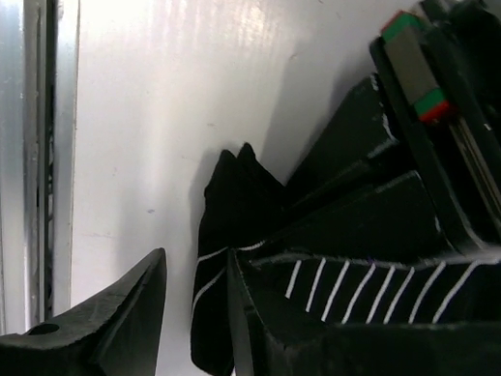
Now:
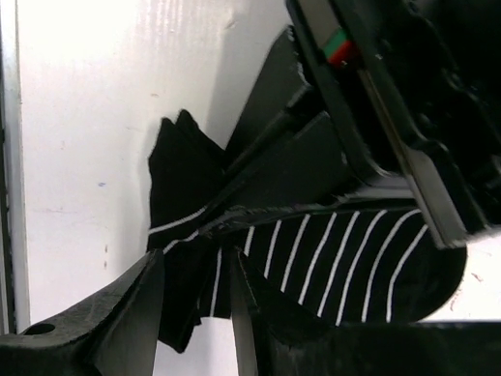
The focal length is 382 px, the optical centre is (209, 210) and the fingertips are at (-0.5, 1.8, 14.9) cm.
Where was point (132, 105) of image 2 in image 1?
[188, 134]
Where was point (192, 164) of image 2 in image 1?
[247, 197]
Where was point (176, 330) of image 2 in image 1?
[221, 364]
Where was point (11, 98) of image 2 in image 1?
[63, 122]
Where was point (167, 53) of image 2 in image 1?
[227, 83]
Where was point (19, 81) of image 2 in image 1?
[75, 107]
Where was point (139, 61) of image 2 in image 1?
[198, 90]
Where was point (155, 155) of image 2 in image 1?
[212, 186]
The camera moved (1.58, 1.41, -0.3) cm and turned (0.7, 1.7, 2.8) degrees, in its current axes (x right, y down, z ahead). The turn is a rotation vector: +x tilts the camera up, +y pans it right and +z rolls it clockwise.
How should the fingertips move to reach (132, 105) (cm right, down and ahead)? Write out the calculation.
In image 1: (188, 134)
Lens distortion: small
Without the rotation = (188, 134) rotated by (-0.7, -1.7, -2.8) degrees = (173, 140)
Disparity in x = 173 - 132 = 41 px
Pixels from centre = 173 - 209 = -36 px
Depth = (focal length · move right - pixels from centre · move ahead) / disparity = (382 · 1.58 - (-36) · (-0.3)) / 41 = (603.56 - 10.8) / 41 = 592.76 / 41 = 14.5 cm
Right of the camera = (x - centre x) · depth / focal length = (132 - 209) · 14.5 / 382 = -2.9 cm
Down from the camera = (y - centre y) · depth / focal length = (105 - 210) · 14.5 / 382 = -4.0 cm
Offset = (right, down, depth) - fingertips = (-2.9, -4.0, 14.5) - (-0.5, 1.8, 14.9) = (-2.4, -5.8, -0.4) cm
If I closed now, would that point be between the fingertips? no
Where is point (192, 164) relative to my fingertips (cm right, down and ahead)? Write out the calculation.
In image 1: (247, 197)
Lens distortion: small
Without the rotation = (247, 197) rotated by (-0.7, -1.7, -2.8) degrees = (235, 200)
Disparity in x = 235 - 192 = 43 px
Pixels from centre = 235 - 209 = 26 px
Depth = (focal length · move right - pixels from centre · move ahead) / disparity = (382 · 1.58 - 26 · (-0.3)) / 43 = (603.56 - (-7.8)) / 43 = 611.36 / 43 = 14.2 cm
Right of the camera = (x - centre x) · depth / focal length = (192 - 209) · 14.2 / 382 = -0.6 cm
Down from the camera = (y - centre y) · depth / focal length = (164 - 210) · 14.2 / 382 = -1.7 cm
Offset = (right, down, depth) - fingertips = (-0.6, -1.7, 14.2) - (-0.5, 1.8, 14.9) = (-0.1, -3.5, -0.7) cm
If I closed now, would that point be between the fingertips? no
